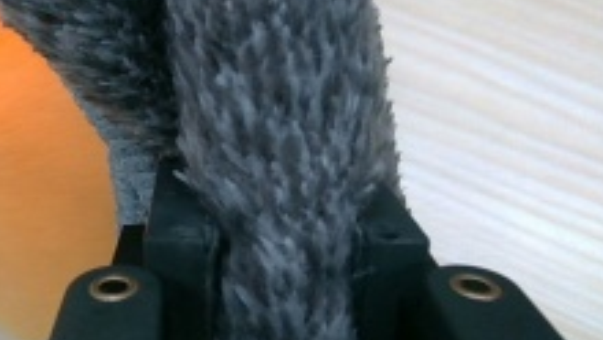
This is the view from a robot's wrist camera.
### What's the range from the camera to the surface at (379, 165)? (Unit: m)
0.089 m

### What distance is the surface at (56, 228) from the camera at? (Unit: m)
0.137 m

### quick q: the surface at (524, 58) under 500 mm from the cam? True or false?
true

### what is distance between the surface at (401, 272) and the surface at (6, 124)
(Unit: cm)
9.8 cm

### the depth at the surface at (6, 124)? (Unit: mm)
130 mm

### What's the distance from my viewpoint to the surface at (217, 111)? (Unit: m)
0.074 m

